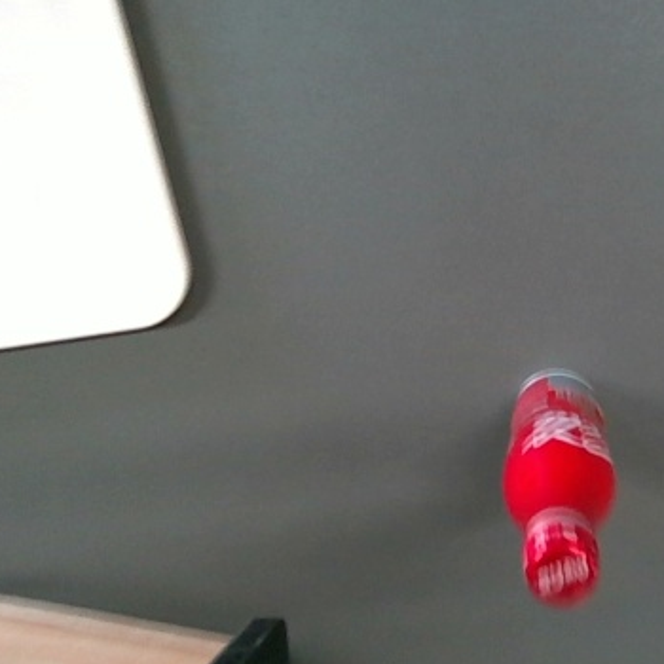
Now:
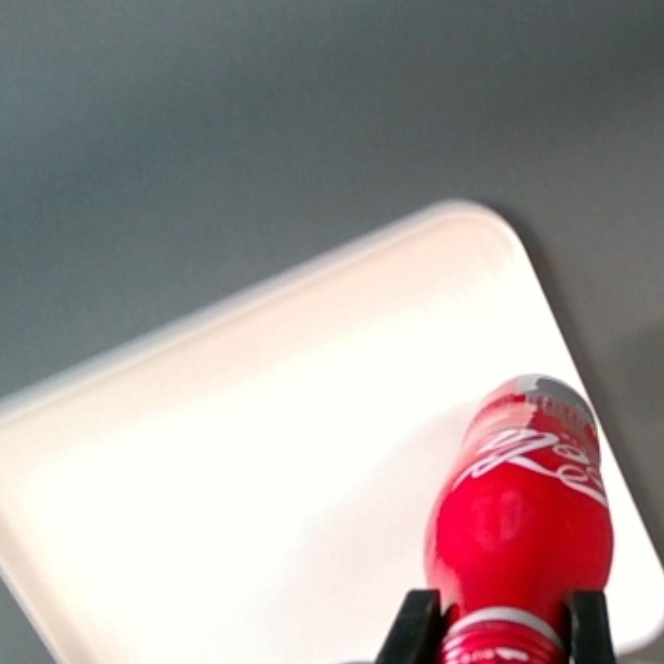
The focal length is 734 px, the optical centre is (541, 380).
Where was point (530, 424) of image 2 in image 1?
moved
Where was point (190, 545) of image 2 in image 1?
out of view
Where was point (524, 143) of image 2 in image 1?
out of view
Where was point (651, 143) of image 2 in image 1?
out of view
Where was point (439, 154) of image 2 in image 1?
out of view
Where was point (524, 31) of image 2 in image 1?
out of view
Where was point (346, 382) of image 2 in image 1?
out of view
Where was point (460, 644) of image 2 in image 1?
moved
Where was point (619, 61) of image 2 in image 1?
out of view
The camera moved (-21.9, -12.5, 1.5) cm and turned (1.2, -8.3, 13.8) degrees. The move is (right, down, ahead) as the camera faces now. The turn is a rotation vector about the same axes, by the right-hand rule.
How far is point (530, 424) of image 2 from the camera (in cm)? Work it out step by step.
Same point in image 1: it moved, so can't triangulate
Depth ≈ 22.0 cm
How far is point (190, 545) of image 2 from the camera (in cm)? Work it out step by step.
Same point in image 1: out of view, so can't triangulate
Depth ≈ 43.6 cm
